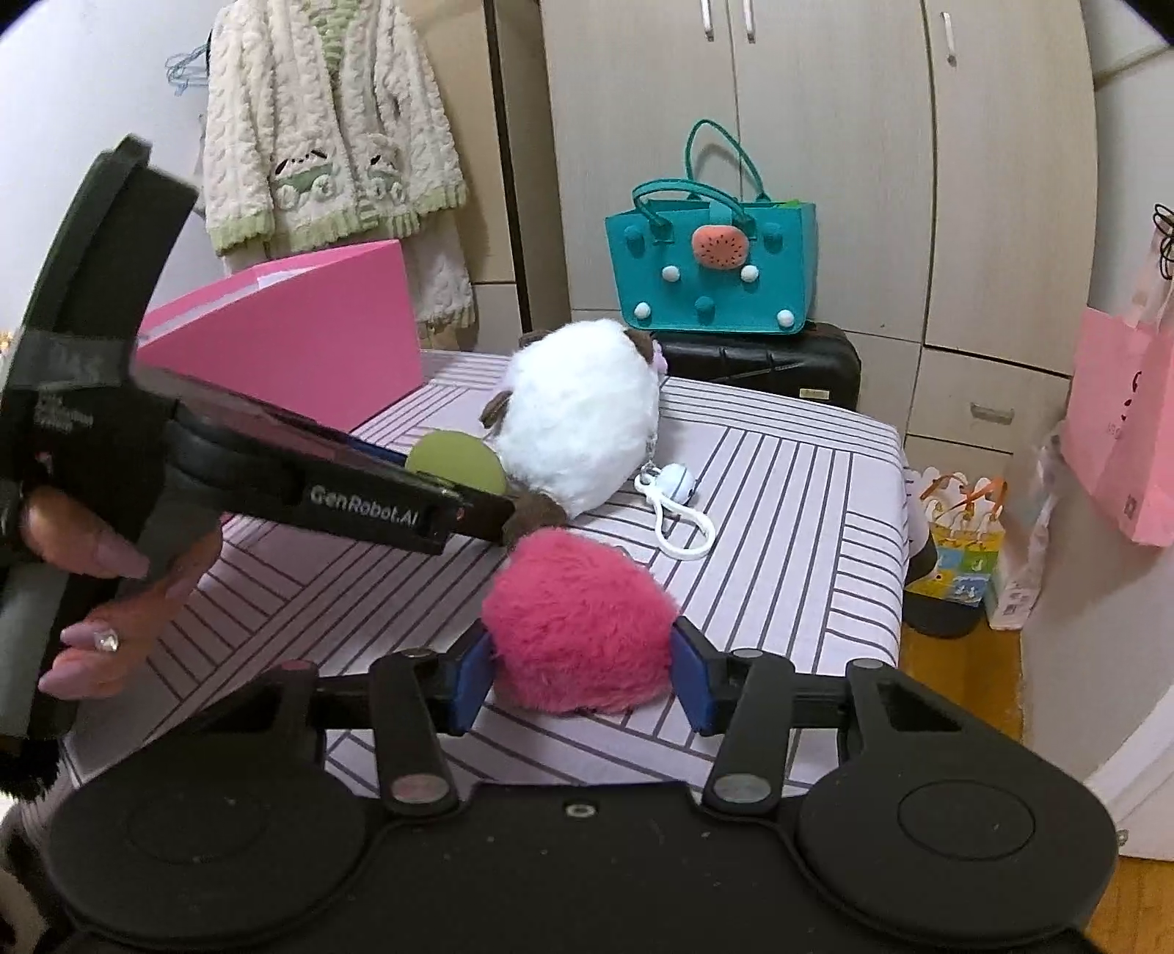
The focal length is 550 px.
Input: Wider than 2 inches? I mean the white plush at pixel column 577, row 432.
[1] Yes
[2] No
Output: [1] Yes
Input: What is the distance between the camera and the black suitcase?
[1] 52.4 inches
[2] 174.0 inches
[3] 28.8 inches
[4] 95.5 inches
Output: [3] 28.8 inches
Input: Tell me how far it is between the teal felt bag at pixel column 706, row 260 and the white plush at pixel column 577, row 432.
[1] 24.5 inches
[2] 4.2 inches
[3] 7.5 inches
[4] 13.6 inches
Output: [1] 24.5 inches
